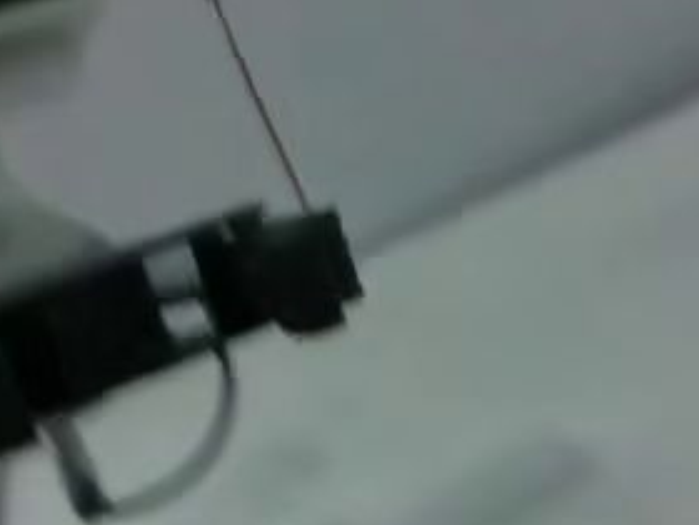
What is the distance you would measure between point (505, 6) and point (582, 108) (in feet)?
0.260

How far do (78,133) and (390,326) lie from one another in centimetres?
19.2

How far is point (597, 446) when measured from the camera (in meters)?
0.593

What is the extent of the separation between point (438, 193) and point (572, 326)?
0.654ft

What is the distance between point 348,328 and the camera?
737 mm

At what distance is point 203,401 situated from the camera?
0.725 metres

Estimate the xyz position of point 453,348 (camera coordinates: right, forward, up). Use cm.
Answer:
(4.7, 69.0, -3.9)

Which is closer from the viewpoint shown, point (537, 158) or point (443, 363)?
point (443, 363)

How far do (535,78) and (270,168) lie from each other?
0.505ft

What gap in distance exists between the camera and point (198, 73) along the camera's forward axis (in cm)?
78.3

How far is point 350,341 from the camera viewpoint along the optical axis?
0.728 m

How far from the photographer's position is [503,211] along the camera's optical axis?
31.13 inches

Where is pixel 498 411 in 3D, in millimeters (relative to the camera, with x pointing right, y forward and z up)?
(63, 636, -63)

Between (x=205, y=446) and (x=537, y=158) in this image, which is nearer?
(x=205, y=446)

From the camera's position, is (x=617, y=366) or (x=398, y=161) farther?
(x=398, y=161)

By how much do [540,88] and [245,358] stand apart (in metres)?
0.232

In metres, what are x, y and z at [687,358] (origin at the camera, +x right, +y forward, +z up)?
(0.139, 0.625, -0.040)

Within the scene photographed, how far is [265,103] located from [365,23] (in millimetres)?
66

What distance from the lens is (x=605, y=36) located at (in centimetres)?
84.1

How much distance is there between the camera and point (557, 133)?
85.8 cm

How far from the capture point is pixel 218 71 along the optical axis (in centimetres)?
78.5
